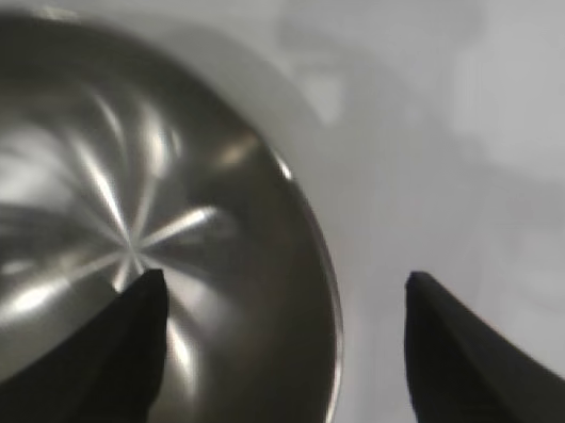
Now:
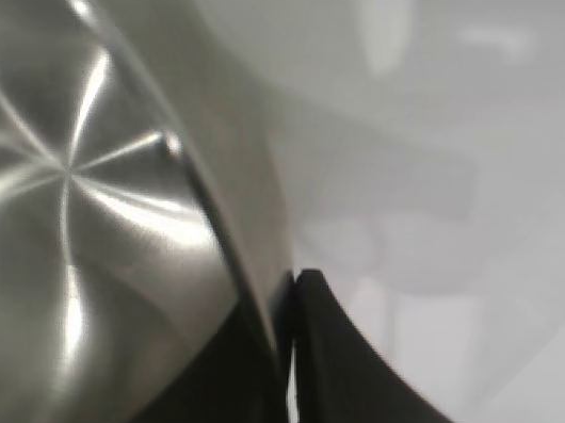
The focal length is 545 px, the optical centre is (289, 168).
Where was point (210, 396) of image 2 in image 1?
on the gripper
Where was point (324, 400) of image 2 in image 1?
on the gripper
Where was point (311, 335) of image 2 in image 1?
on the gripper
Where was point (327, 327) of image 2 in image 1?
on the gripper
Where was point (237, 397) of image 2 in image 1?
on the gripper
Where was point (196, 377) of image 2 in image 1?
on the gripper
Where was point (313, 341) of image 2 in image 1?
on the gripper
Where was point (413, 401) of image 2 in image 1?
on the gripper
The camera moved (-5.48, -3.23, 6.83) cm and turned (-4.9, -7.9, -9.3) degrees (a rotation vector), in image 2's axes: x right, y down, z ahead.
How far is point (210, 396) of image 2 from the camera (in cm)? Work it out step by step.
Match in image 1: it moves with the camera, so can't triangulate
Depth by eye ≈ 7.4 cm
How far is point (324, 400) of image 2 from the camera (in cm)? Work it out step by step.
Match in image 1: it moves with the camera, so can't triangulate
Depth by eye ≈ 7.4 cm
